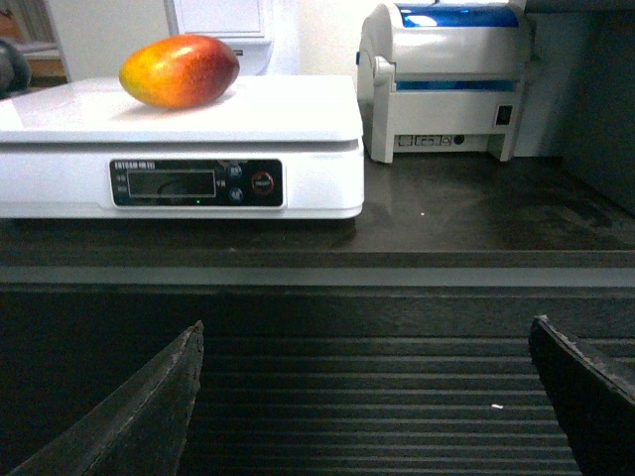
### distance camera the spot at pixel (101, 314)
approximately 34.7 cm

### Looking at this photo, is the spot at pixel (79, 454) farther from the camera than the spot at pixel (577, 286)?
no

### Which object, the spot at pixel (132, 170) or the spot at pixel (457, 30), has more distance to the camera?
the spot at pixel (457, 30)

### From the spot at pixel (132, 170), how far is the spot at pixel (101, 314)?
approximately 13.3 cm

